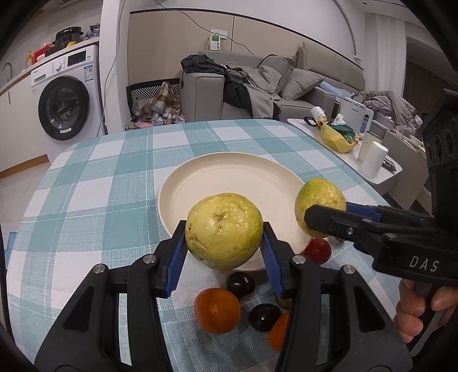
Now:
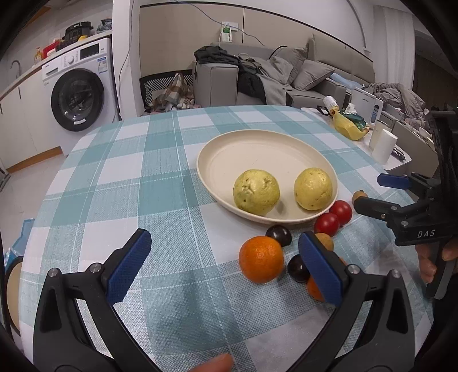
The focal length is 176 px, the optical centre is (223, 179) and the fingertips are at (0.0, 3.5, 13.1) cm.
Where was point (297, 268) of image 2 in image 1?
[258, 319]
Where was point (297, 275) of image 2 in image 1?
[258, 326]
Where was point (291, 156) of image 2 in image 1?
[268, 182]
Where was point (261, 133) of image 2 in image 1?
[236, 156]
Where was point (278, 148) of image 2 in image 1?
[254, 172]
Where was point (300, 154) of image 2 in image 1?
[277, 179]
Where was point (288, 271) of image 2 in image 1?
[249, 321]
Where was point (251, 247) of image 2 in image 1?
[204, 300]
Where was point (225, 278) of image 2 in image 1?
[183, 323]
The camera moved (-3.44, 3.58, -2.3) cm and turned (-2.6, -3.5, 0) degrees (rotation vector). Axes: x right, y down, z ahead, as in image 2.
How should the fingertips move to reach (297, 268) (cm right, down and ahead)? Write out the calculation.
Match in image 1: (258, 319)
Lens distortion: too large to triangulate
Depth by eye: about 14.7 cm
Right of the camera: about 7.3 cm
Down from the camera: about 8.8 cm
From the fingertips = (right, down, depth) - fingertips = (7.3, 8.8, 14.7) - (0.0, 3.5, 13.1) = (7.3, 5.3, 1.6) cm
Would the fingertips close on that exact spot? no
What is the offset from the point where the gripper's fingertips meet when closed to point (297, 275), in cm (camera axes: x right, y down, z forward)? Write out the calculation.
Match in image 1: (258, 326)
Lens distortion: too large to triangulate
Depth by eye: about 14.5 cm
Right of the camera: about 7.3 cm
Down from the camera: about 9.6 cm
From the fingertips = (right, down, depth) - fingertips = (7.3, 9.6, 14.5) - (0.0, 3.5, 13.1) = (7.3, 6.1, 1.4) cm
Would the fingertips close on that exact spot? no
